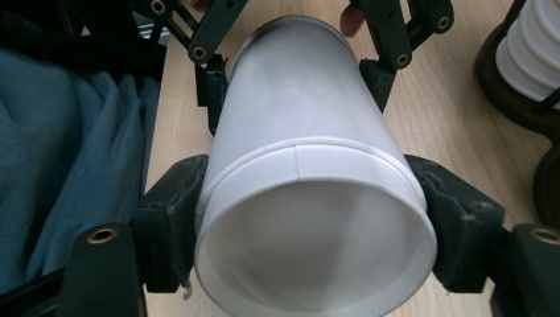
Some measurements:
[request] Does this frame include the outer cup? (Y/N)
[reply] Y.
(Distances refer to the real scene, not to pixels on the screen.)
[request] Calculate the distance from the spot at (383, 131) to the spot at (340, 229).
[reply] Roughly 1.1 inches.
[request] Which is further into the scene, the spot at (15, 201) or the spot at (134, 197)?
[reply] It's the spot at (134, 197).
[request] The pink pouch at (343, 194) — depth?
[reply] No pink pouch in view, so I can't say.
